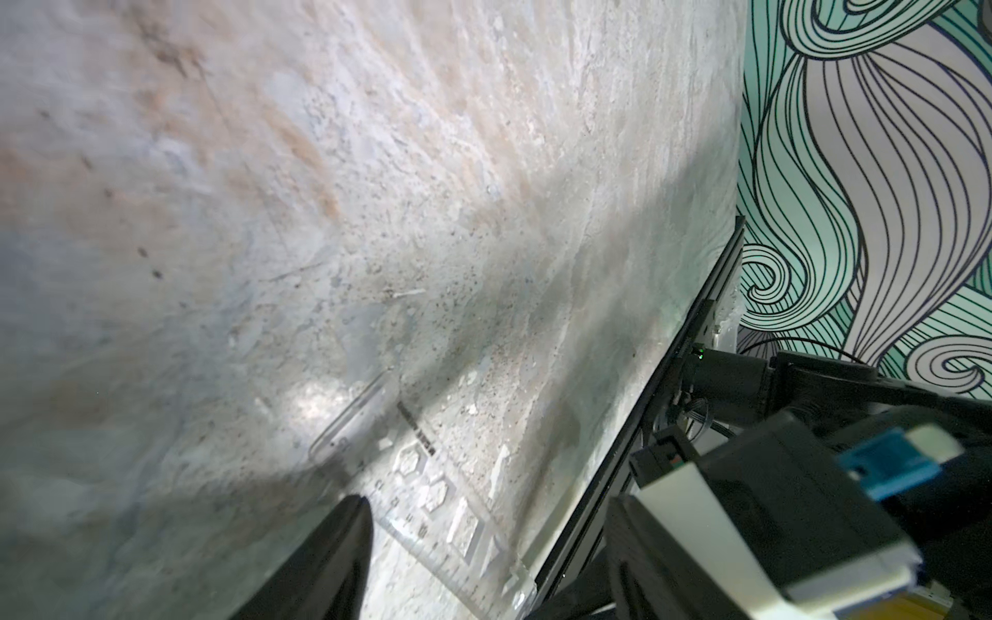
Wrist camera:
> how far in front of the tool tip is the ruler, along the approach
The ruler: 0.7 in.
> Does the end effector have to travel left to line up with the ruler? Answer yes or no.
Yes.
